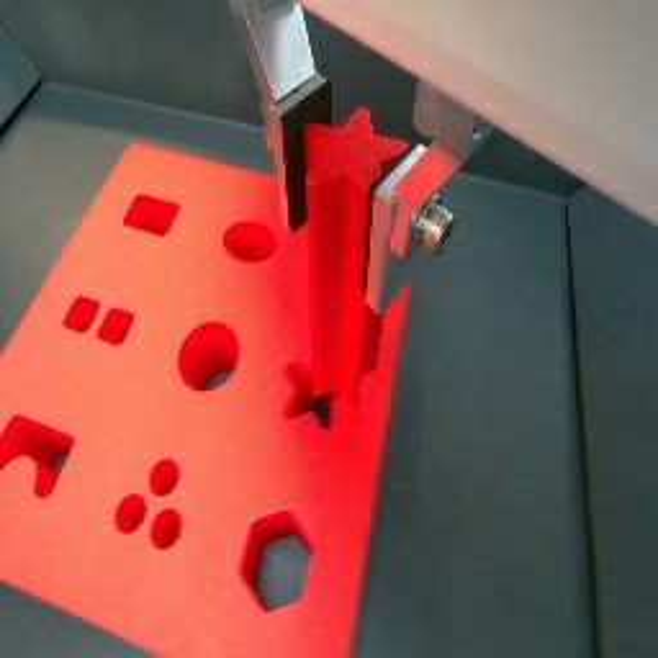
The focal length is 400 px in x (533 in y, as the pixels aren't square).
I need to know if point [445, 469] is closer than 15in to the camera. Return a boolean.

True

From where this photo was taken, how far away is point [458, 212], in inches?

The camera is 13.8in from point [458, 212].

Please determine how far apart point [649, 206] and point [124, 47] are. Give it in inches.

Close to 17.4in.

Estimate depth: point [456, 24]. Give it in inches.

Point [456, 24] sits about 2.7in away.

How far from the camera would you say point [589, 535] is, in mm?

The depth is 246mm.

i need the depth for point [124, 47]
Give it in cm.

That's 38.2cm.

